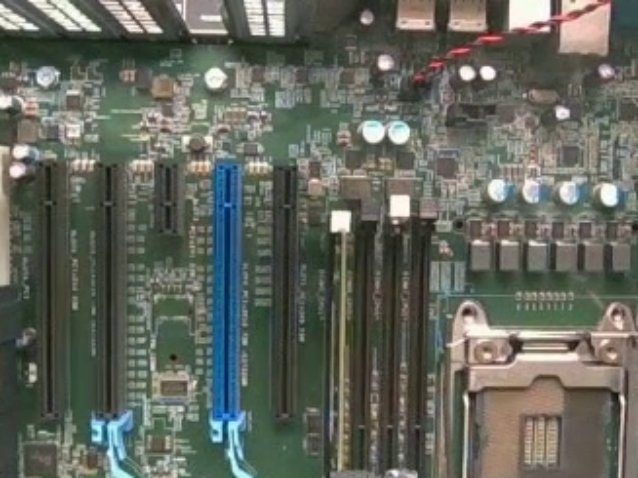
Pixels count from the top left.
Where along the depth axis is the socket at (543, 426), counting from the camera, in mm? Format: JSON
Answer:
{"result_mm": 282}
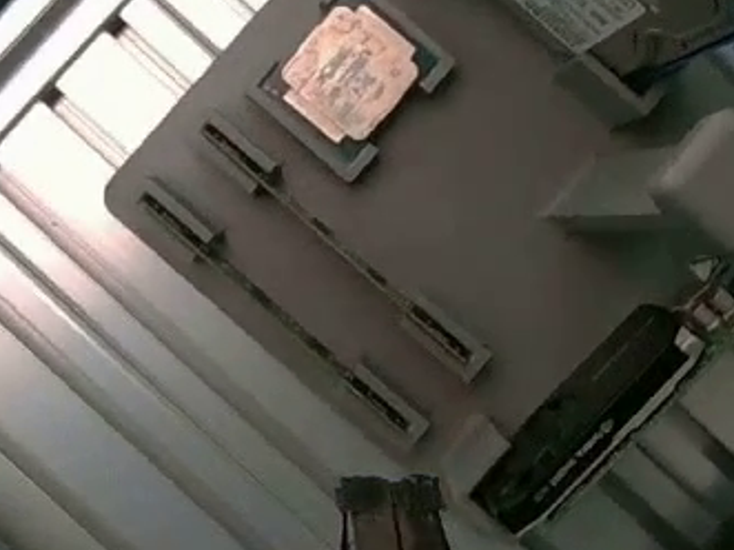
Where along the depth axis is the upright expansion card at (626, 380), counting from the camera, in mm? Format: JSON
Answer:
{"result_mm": 294}
